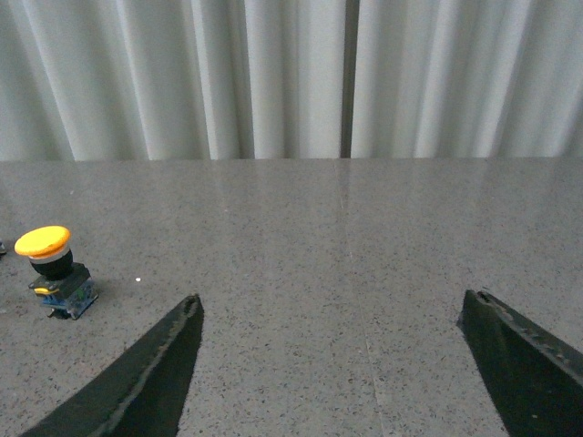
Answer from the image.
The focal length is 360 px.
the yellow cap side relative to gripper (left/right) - left
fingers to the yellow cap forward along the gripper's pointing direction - 16.2 centimetres
